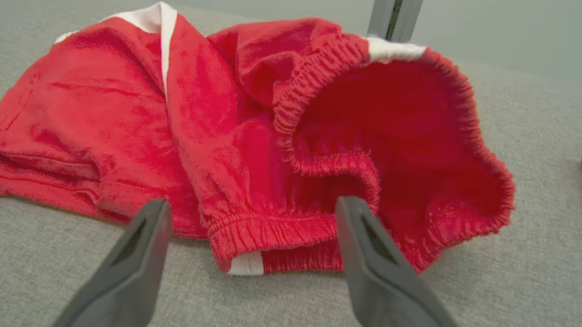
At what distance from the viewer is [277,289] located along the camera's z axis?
0.192 meters

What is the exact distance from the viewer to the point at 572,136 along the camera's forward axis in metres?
0.324

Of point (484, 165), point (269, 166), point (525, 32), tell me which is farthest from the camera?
point (525, 32)

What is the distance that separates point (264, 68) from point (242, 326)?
4.67 inches

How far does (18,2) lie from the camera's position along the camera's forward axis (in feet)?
1.381

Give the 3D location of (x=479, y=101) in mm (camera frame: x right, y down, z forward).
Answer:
(146, -48, 346)

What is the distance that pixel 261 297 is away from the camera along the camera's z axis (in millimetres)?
187

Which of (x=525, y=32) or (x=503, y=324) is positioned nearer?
(x=503, y=324)

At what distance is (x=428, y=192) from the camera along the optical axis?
0.206m

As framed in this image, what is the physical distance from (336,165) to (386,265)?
93mm

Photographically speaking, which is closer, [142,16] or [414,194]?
[414,194]

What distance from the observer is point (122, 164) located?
0.660 ft

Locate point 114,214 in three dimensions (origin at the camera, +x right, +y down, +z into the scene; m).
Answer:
(-0.091, 0.027, 0.205)

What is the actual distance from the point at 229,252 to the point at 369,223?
85 millimetres

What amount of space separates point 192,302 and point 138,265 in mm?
108

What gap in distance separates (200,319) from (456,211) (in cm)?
12.0

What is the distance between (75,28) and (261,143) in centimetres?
28.1

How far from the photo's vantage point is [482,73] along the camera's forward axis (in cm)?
40.2

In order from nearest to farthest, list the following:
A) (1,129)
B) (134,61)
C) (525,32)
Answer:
(1,129), (134,61), (525,32)

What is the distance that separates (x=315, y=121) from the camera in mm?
198

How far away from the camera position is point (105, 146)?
211 mm

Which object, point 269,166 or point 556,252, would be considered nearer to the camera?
point 269,166

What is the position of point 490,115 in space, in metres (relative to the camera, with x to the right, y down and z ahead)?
(0.146, -0.035, 0.329)
